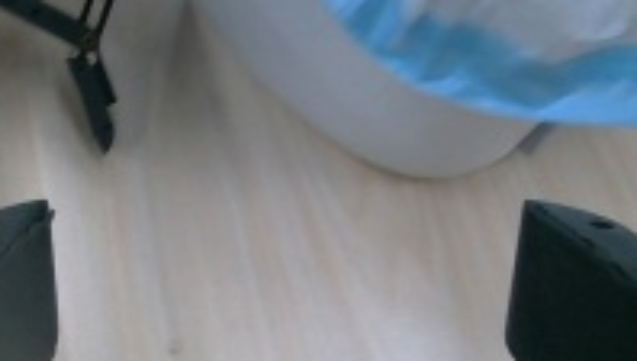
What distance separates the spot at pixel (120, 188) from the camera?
0.296 m
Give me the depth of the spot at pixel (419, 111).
0.259 m
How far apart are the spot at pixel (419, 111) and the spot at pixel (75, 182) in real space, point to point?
0.148 m
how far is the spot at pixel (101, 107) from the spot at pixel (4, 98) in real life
0.059 m
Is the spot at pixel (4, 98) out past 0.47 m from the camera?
no
